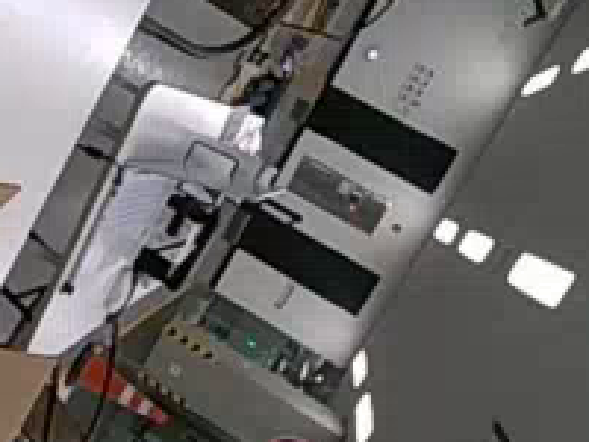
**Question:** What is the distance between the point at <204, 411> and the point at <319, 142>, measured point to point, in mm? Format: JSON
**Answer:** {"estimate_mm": 4506}

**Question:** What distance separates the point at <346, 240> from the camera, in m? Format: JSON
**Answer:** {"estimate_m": 10.303}

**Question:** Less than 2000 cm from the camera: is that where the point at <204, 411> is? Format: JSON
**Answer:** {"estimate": true}

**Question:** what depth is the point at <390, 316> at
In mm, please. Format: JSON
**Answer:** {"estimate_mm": 9705}

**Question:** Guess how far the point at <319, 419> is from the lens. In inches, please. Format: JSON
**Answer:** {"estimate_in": 321.4}

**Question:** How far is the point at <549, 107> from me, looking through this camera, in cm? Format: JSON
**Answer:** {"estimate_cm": 805.1}

